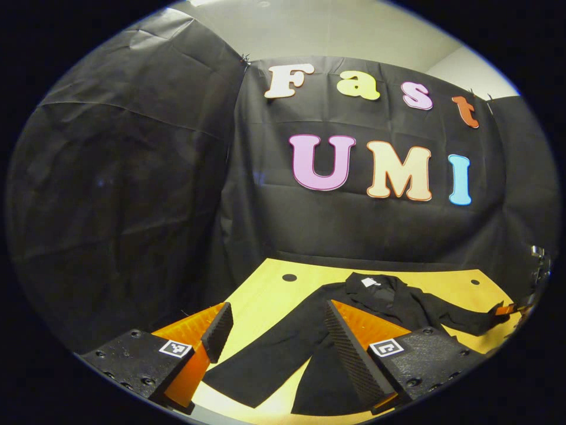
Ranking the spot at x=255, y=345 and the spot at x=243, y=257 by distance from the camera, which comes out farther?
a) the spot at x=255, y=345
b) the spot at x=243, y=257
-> b
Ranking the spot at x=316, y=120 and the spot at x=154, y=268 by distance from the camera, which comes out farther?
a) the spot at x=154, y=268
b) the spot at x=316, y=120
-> b
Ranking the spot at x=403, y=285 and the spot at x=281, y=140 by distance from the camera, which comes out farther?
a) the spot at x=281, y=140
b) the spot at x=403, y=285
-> a
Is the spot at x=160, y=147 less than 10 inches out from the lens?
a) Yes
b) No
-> b
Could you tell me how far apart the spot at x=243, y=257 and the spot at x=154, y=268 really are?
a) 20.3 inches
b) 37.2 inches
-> a
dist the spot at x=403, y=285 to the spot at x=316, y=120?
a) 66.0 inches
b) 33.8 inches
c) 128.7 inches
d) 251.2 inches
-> b
